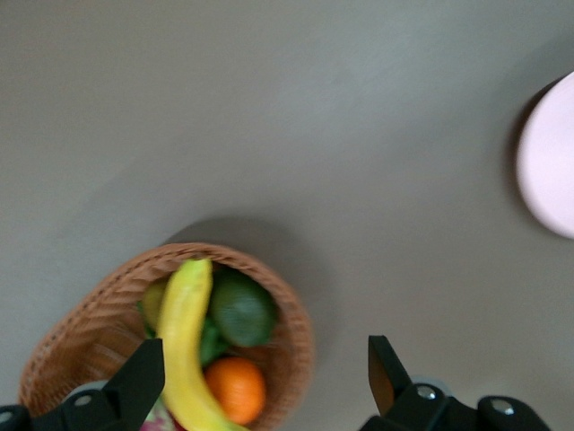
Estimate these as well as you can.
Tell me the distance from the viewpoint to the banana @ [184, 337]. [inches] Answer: 13 in
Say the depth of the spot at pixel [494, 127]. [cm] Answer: 40 cm
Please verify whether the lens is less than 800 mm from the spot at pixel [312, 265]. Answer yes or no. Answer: yes
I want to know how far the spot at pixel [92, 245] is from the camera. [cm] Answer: 41 cm
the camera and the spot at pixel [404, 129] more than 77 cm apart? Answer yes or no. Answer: no
